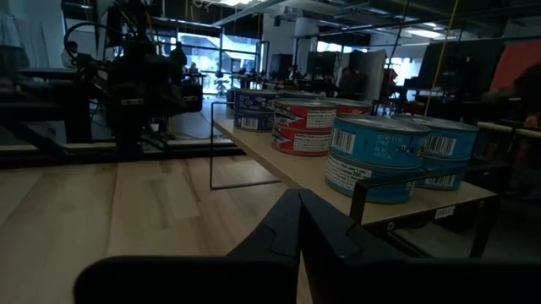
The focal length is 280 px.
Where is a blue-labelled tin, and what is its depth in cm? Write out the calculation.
Pixel: (378, 140)
Edge pixels: (333, 133), (423, 149)
Apparent size = √((423 - 333)² + (149 - 133)²) = 91 px
Physical size ≈ 7.4 cm
Depth = focal length · physical size / apparent size = 280 · 7.4 / 91 = 22.8 cm
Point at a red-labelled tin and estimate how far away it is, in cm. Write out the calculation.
Pixel: (293, 142)
Edge pixels: (299, 155), (302, 131)
Apparent size = √((302 - 299)² + (155 - 131)²) = 24 px
Physical size ≈ 3.1 cm
Depth = focal length · physical size / apparent size = 280 · 3.1 / 24 = 36.2 cm
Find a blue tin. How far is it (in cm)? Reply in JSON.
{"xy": [347, 171], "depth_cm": 23.6}
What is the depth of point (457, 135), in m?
0.260
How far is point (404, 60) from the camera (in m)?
4.137
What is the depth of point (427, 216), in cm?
23.0
